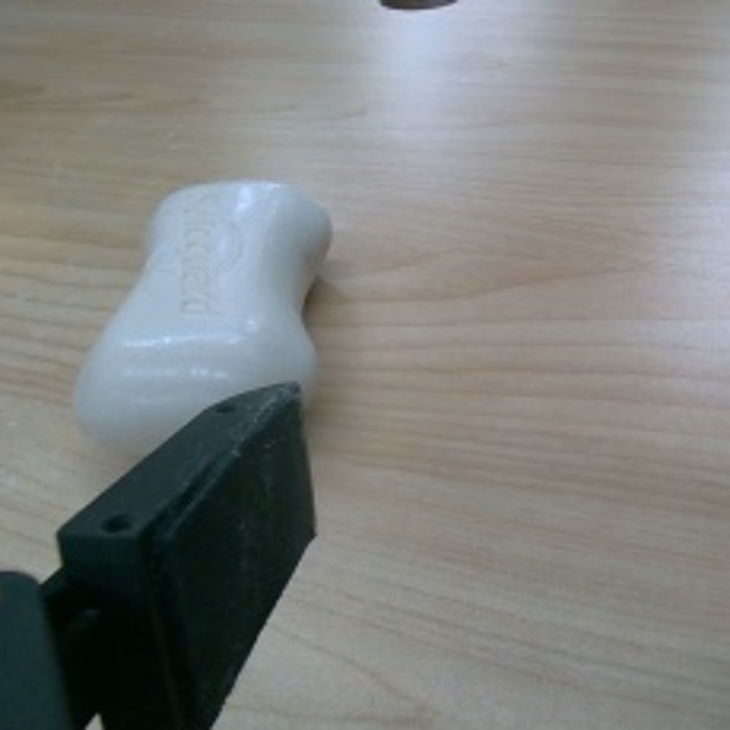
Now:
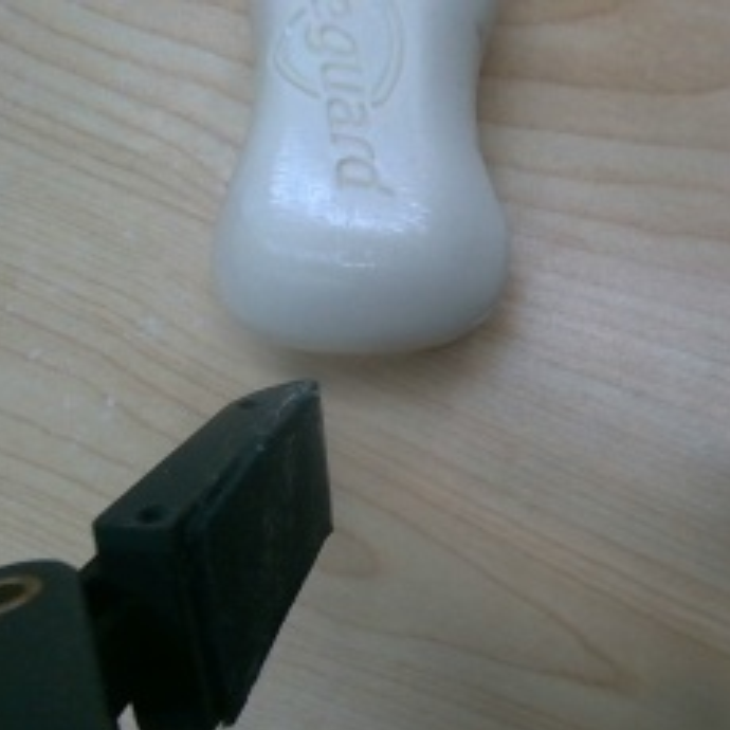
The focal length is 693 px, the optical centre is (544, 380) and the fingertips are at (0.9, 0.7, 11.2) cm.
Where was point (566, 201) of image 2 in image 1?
[377, 362]
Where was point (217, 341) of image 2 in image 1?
[66, 484]
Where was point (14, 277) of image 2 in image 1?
out of view
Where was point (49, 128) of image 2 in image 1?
out of view
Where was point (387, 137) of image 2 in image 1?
[223, 288]
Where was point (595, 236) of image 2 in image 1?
[398, 379]
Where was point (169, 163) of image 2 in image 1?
[63, 376]
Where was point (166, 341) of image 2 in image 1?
[21, 490]
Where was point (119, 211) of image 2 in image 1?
[9, 409]
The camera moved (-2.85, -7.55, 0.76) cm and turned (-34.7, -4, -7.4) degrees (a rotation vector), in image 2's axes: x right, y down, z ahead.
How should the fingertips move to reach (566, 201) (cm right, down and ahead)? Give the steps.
Same point in image 1: (377, 362)
Lens distortion: small
With the camera's turn undone = (377, 362) rotated by (34.7, 4, 7.4) degrees = (431, -148)
Shift in y = -148 − 201 = -349 px
Pixels from centre = -148 − 380 = -528 px
Depth = (focal length × move down − pixels from centre × move ahead) / shift = (693 × (-7.55) − (-528) × 0.76) / (-349) = (-5232.15 − (-401.28)) / (-349) = -4830.87 / (-349) = 13.8 cm
Right of the camera = (x − centre x) × depth / focal length = (566 − 544) × 13.8 / 693 = 0.4 cm
Down from the camera = (y − centre y) × depth / focal length = (201 − 380) × 13.8 / 693 = -3.6 cm
Offset = (right, down, depth) − fingertips = (0.4, -3.6, 13.8) − (0.9, 0.7, 11.2) = (-0.5, -4.3, 2.6) cm
Between the fingers? no
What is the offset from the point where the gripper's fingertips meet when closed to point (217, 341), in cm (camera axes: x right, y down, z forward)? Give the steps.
Same point in image 1: (66, 484)
Lens distortion: small
With the camera's turn undone = (66, 484) rotated by (34.7, 4, 7.4) degrees = (99, -23)
Shift in y = -23 − 341 = -364 px
Pixels from centre = -23 − 380 = -403 px
Depth = (focal length × move down − pixels from centre × move ahead) / shift = (693 × (-7.55) − (-403) × 0.76) / (-364) = (-5232.15 − (-306.28)) / (-364) = -4925.87 / (-364) = 13.5 cm
Right of the camera = (x − centre x) × depth / focal length = (217 − 544) × 13.5 / 693 = -6.4 cm
Down from the camera = (y − centre y) × depth / focal length = (341 − 380) × 13.5 / 693 = -0.8 cm
Offset = (right, down, depth) − fingertips = (-6.4, -0.8, 13.5) − (0.9, 0.7, 11.2) = (-7.3, -1.5, 2.3) cm
Between the fingers? no
